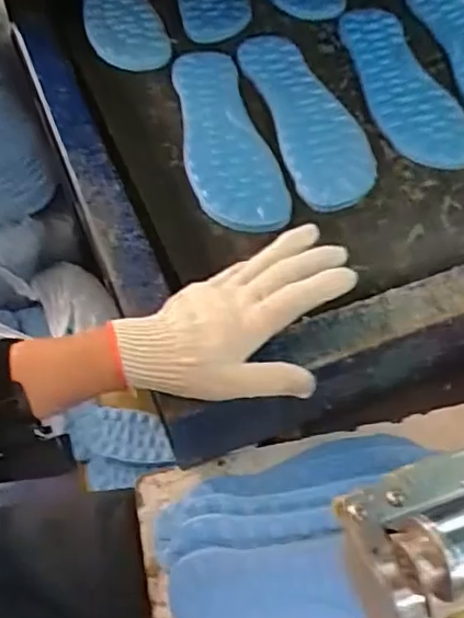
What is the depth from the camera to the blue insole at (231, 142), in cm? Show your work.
Edges: (183, 54), (261, 233)
Real span across the line of sight: about 18.7 cm
Span in pixels = sqrt((261 - 183)^2 + (233 - 54)^2) = 195 px
Focal length: about 640 px
Distance = focal length * real span / span in pixels = 640 * 18.7 / 195 = 61.4 cm
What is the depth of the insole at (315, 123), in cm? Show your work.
Edges: (272, 36), (351, 207)
Real span across the line of sight: about 18.5 cm
Span in pixels = sqrt((351 - 272)^2 + (207 - 36)^2) = 188 px
Distance = focal length * real span / span in pixels = 640 * 18.5 / 188 = 63.0 cm
